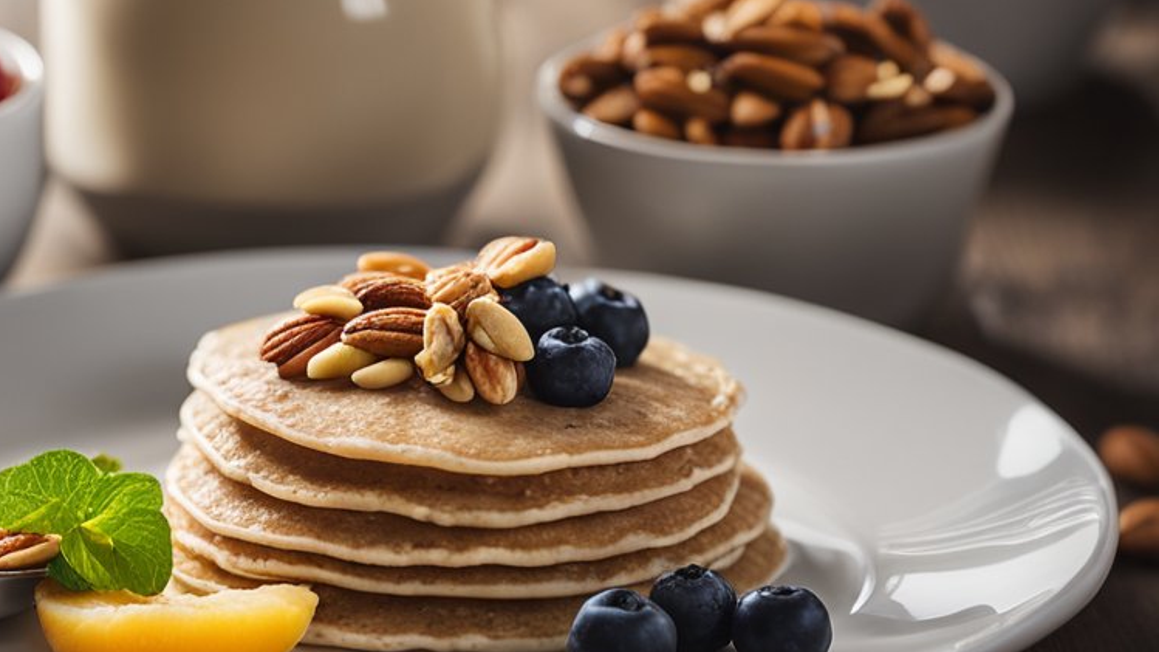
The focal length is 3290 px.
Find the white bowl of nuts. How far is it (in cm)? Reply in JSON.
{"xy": [779, 144], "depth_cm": 70.9}
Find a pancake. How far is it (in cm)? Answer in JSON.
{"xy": [468, 614], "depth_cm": 57.3}
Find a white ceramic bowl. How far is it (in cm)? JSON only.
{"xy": [783, 205], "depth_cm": 69.8}
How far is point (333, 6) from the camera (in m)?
0.72
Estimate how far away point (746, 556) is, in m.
0.60
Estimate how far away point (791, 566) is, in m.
0.60
